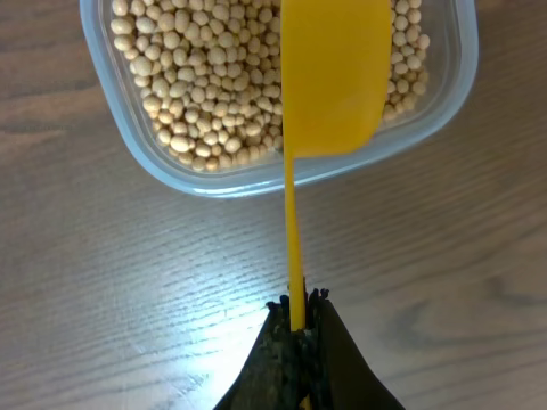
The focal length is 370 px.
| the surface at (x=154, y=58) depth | 15.8 cm |
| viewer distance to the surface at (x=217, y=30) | 16.5 cm |
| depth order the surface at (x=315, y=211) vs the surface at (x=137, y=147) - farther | The surface at (x=315, y=211) |
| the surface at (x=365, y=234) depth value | 24.8 cm |
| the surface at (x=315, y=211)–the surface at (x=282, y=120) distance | 7.8 cm |
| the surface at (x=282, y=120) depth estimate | 18.4 cm |
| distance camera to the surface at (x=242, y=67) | 17.5 cm |
